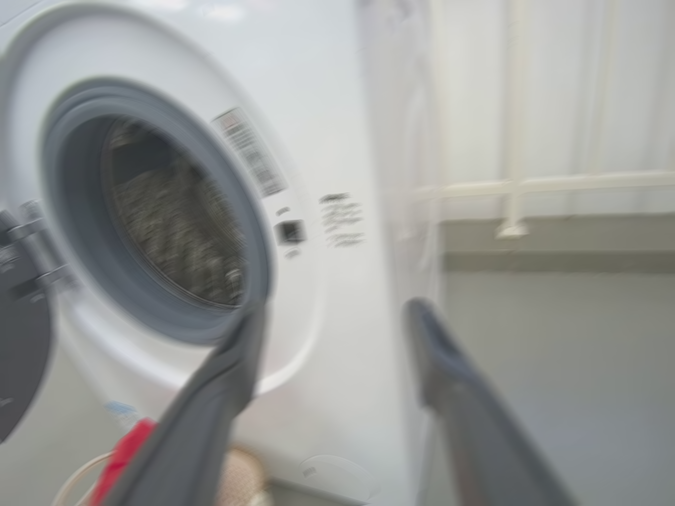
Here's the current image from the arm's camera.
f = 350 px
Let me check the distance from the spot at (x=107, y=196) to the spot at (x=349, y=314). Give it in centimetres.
roughly 40.1 cm
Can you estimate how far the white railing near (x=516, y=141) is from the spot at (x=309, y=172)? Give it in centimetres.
roughly 83.3 cm
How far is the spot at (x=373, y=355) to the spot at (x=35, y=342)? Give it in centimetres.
roughly 46.8 cm
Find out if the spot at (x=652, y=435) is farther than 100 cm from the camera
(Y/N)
N
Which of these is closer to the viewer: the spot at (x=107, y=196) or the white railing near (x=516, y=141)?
the spot at (x=107, y=196)
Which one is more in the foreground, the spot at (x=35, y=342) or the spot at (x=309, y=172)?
the spot at (x=309, y=172)
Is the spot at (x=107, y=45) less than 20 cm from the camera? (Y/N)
N
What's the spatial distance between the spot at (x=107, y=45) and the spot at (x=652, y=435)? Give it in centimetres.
roughly 88.0 cm
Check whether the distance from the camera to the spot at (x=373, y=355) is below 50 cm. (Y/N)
Y
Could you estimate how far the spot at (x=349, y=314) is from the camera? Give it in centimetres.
roughly 32.9 cm
